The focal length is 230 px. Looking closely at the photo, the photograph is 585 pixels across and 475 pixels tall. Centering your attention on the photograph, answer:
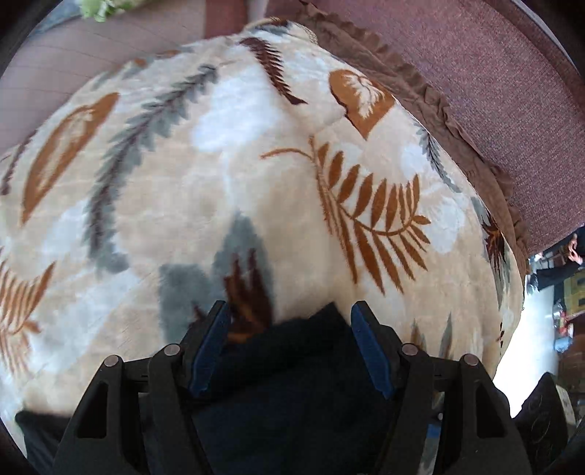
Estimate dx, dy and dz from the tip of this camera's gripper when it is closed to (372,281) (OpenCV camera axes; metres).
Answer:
(0.052, -0.012, 0.006)

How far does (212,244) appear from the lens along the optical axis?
0.117m

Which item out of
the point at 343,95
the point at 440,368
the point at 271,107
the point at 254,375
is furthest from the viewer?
the point at 343,95

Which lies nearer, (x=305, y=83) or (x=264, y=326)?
(x=264, y=326)

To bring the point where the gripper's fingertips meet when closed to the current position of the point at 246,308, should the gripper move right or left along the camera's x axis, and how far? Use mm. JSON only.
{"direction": "left", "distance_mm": 22}

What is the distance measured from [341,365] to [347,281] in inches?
1.97

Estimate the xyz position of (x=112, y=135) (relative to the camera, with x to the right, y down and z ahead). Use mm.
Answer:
(-141, -87, 120)

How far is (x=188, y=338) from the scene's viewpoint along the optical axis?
76 mm

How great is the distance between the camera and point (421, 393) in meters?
0.049

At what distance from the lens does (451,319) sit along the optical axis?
142mm

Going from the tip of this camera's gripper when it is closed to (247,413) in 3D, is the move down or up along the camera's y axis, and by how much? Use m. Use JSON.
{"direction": "down", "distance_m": 0.053}

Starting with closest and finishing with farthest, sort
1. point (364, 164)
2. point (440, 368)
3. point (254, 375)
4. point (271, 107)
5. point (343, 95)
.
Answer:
point (440, 368) < point (254, 375) < point (271, 107) < point (364, 164) < point (343, 95)

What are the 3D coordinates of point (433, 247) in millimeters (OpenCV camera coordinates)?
(121, 2, 162)

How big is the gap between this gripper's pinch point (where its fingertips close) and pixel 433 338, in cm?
11.3

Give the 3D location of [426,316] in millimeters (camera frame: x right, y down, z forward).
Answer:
(100, 53, 139)

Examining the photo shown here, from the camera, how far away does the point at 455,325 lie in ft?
0.462

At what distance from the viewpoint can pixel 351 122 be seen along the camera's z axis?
0.601 feet

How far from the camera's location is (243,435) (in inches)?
3.32

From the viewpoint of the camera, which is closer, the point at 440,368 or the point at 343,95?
the point at 440,368

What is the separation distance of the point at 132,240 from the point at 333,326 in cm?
12.6

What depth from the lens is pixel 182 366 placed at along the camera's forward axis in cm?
6.4

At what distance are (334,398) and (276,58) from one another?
30.7 centimetres

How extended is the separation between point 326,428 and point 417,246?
5.67 inches

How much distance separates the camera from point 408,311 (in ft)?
0.449

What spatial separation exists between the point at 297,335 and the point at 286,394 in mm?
34

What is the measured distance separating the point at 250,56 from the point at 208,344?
242mm

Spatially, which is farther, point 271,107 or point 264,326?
point 271,107
